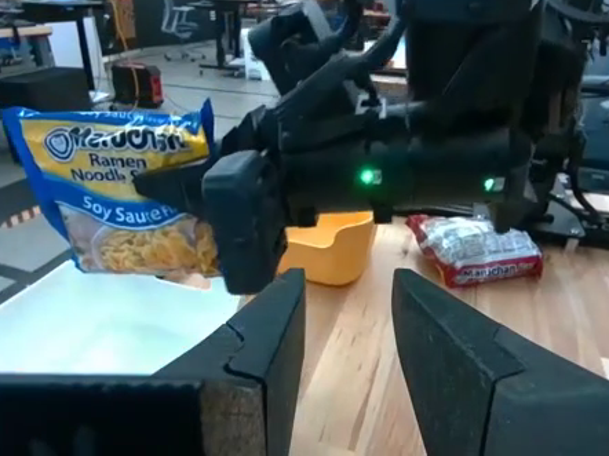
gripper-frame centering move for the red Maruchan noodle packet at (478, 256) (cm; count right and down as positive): 15.8, 14.5
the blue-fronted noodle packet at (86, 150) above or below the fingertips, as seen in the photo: above
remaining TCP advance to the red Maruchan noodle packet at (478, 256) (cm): 32.1
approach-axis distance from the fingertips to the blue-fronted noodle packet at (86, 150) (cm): 14.7
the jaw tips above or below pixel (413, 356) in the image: above
